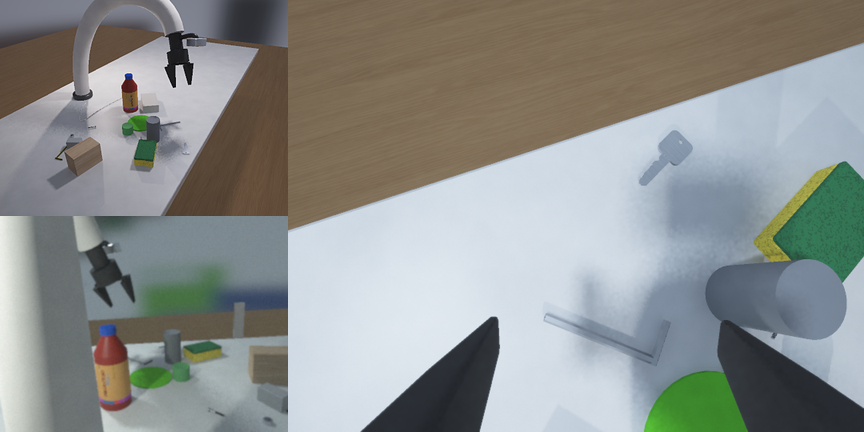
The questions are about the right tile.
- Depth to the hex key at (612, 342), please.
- 28.0 cm
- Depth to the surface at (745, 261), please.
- 31.2 cm
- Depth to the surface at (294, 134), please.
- 110.1 cm
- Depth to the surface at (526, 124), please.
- 120.9 cm
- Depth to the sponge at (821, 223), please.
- 29.3 cm
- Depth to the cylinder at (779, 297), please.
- 22.2 cm
